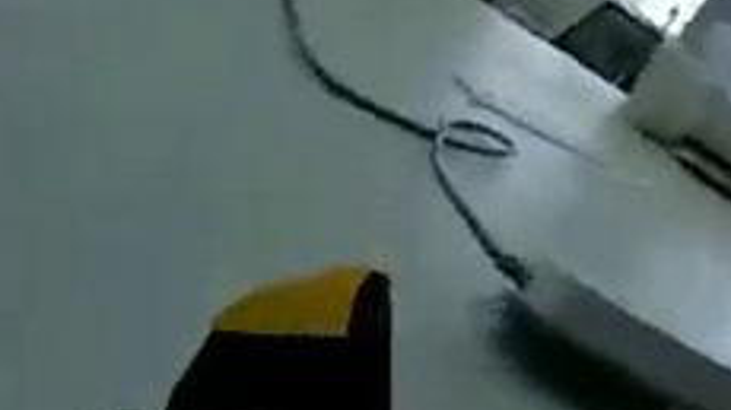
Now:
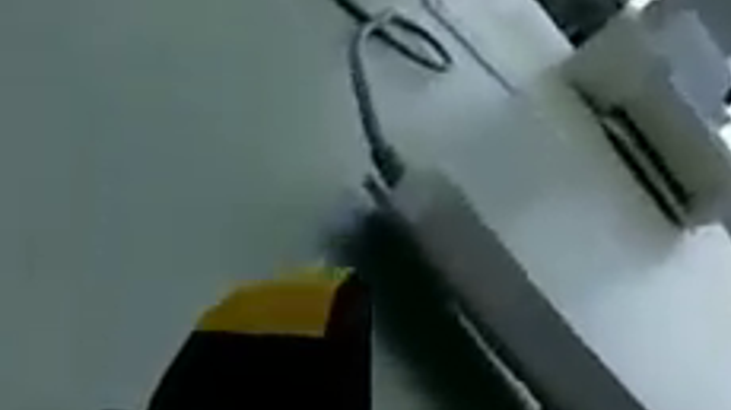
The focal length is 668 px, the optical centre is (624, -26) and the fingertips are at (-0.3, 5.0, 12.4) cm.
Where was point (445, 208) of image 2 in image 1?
[569, 294]
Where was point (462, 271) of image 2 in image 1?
[604, 341]
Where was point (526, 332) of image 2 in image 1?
[671, 372]
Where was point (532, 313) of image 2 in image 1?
[671, 356]
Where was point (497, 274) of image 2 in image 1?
[633, 336]
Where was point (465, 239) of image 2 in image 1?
[597, 316]
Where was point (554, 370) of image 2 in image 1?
[700, 391]
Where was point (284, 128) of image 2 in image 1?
[371, 247]
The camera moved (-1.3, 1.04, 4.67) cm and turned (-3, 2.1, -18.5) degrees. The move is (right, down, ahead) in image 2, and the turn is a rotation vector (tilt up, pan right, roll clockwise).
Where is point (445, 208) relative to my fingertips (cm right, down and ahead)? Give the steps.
In image 1: (569, 294)
Lens distortion: too large to triangulate
Depth by eye ≈ 23.3 cm
Right of the camera ≈ -6.7 cm
Down from the camera ≈ 8.7 cm
Offset = (right, down, depth) - fingertips = (-6.7, 8.7, 23.3) - (-0.3, 5.0, 12.4) = (-6.4, 3.7, 10.9) cm
Between the fingers? no
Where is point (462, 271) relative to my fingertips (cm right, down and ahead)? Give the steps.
In image 1: (604, 341)
Lens distortion: too large to triangulate
Depth by eye ≈ 22.7 cm
Right of the camera ≈ -6.1 cm
Down from the camera ≈ 11.1 cm
Offset = (right, down, depth) - fingertips = (-6.1, 11.1, 22.7) - (-0.3, 5.0, 12.4) = (-5.8, 6.1, 10.3) cm
Between the fingers? no
